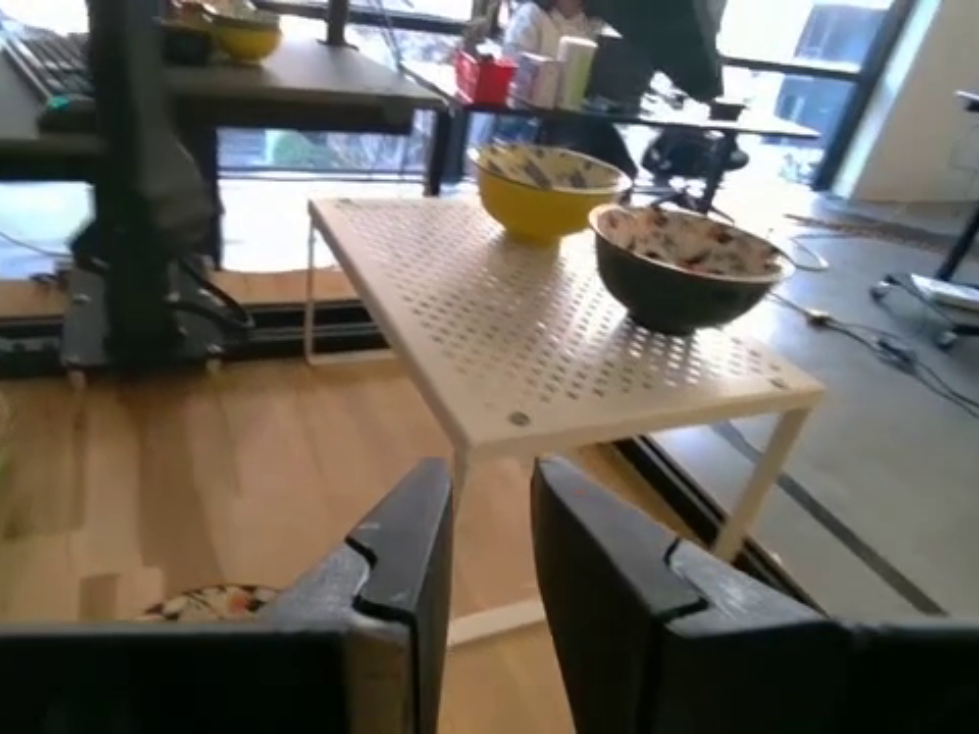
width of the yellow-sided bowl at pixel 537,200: 9.6 cm
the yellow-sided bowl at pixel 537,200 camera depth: 46.6 cm
